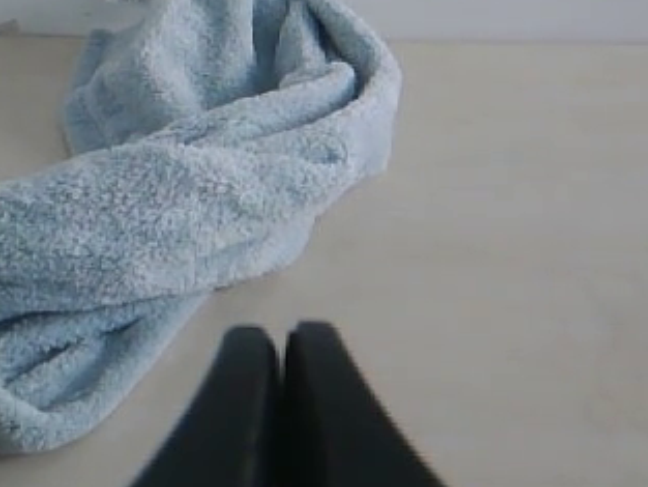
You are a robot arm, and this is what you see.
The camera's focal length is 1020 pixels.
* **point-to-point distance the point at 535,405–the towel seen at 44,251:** 19.3 cm
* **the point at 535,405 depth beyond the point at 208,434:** 31.0 cm
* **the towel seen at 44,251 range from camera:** 36.8 cm
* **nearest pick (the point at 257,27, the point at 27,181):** the point at 27,181
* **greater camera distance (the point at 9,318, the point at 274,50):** the point at 274,50
